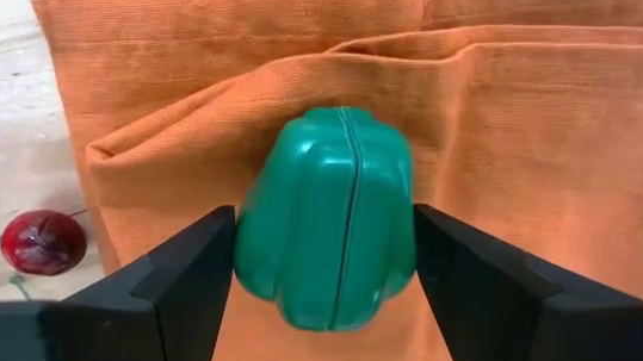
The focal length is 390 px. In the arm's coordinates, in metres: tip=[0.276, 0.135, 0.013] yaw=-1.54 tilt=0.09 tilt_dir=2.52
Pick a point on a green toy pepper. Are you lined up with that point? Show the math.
Green toy pepper: at (327, 219)
Going straight down, the gripper lands at: (328, 219)
Offset right in the picture ≈ -0.001 m
Offset up in the picture ≈ 0.014 m
Picture right, in the arm's axes = (cos(yaw), sin(yaw)) = (cos(-1.54), sin(-1.54)) = (0.031, -1.000)
Picture up, in the arm's axes = (-sin(yaw), cos(yaw)) = (1.000, 0.031)
Move = offset right × picture right + offset up × picture up = -0.001 × (0.031, -1.000) + 0.014 × (1.000, 0.031) = (0.014, 0.001) m
Goal = tip + move = (0.276, 0.135) + (0.014, 0.001) = (0.290, 0.136) m
Length of the move = √(0.014² + 0.001²) = 0.014 m
Lined up (within 0.02 m)? 0.014 < 0.02, so yes
